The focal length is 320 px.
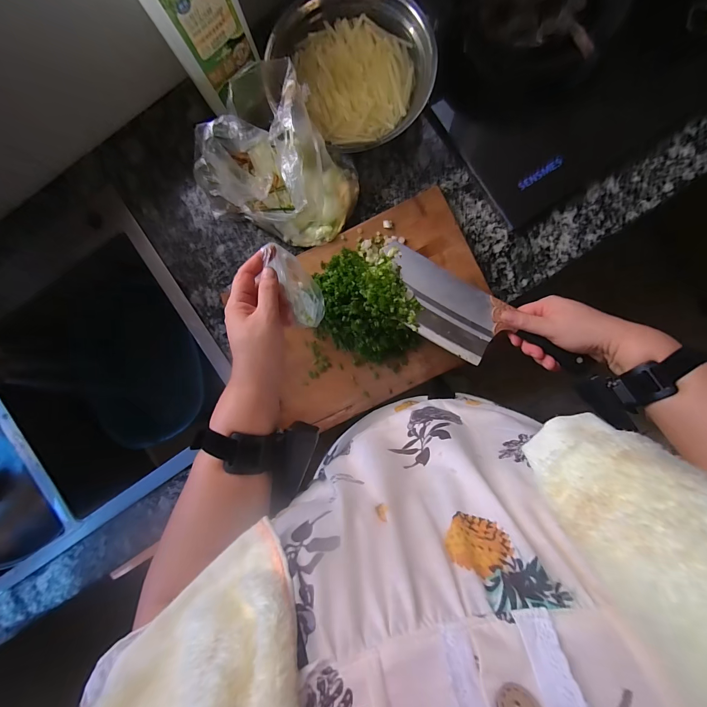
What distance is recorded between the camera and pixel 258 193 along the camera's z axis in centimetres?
44.8

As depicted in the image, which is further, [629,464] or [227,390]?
[227,390]

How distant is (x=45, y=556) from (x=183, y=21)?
80.6 cm

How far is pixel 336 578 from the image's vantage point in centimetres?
17.0

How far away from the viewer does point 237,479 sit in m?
0.299

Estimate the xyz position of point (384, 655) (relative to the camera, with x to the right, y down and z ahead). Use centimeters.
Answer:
(1.3, 12.8, 13.6)

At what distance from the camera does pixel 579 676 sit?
12.1 cm

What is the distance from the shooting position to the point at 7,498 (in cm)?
61.9

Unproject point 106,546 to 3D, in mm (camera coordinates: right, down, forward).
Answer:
(-416, 326, 543)

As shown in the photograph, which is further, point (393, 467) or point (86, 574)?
point (86, 574)

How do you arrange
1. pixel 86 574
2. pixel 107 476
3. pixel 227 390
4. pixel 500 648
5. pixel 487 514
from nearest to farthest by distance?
pixel 500 648
pixel 487 514
pixel 227 390
pixel 86 574
pixel 107 476

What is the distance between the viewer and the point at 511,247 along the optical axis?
19.36 inches

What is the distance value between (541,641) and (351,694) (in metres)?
0.080

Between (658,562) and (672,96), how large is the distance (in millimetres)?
683

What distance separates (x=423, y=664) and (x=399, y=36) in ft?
2.193

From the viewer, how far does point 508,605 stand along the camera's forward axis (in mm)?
143

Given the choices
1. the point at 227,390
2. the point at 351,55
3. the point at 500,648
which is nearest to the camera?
the point at 500,648

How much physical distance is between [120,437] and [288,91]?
2.173ft

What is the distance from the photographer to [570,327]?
36.4cm

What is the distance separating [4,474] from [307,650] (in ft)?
2.641

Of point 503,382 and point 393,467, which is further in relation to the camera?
point 503,382

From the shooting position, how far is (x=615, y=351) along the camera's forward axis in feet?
1.138

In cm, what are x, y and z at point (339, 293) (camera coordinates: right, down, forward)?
(-2.0, -8.4, 45.4)
